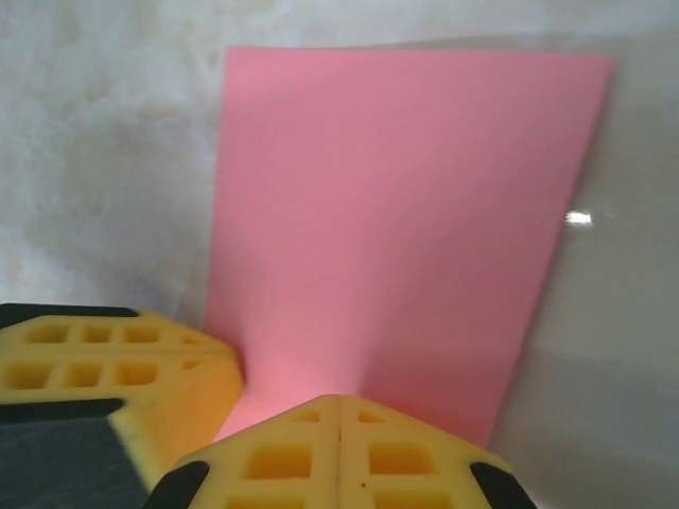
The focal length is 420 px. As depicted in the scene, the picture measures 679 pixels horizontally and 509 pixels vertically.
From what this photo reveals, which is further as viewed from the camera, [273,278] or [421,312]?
[273,278]

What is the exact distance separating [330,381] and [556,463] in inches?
2.14

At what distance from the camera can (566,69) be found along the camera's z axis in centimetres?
7.1

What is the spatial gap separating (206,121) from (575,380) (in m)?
0.12

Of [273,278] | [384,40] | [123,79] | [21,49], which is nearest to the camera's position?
[384,40]

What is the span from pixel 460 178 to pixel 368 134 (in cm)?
2.4

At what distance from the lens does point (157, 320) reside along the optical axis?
127mm

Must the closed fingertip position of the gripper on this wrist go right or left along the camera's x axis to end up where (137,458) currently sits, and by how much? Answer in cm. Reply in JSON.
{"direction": "left", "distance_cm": 4.4}

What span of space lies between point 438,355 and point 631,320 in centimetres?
3.7

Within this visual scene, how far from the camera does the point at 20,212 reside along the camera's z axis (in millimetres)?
211

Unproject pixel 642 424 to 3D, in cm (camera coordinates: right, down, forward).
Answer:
(5.3, 2.9, 7.3)

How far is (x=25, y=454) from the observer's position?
0.263 feet

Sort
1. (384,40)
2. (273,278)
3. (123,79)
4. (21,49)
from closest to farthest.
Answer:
(384,40)
(273,278)
(123,79)
(21,49)

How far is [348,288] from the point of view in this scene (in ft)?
0.34

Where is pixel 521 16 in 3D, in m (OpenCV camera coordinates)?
(0.033, -0.043, 0.074)

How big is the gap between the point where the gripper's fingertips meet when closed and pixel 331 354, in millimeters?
19

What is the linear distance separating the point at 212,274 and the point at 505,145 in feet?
0.30

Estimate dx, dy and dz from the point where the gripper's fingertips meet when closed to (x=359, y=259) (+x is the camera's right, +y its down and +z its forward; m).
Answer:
(0.004, -0.035, 0.007)

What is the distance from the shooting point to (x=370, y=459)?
0.230 feet

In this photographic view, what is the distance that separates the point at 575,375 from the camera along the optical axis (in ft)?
0.25

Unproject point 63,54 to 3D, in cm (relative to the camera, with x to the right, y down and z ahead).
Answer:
(-11.0, -8.2, 16.4)

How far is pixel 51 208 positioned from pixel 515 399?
20.6 cm

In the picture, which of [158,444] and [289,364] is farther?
[289,364]

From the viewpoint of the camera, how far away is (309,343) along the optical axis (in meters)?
0.11

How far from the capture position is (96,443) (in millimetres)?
84

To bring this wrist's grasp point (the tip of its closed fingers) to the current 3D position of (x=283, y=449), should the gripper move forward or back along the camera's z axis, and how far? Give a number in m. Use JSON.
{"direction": "back", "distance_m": 0.023}

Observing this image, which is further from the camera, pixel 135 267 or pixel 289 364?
pixel 135 267
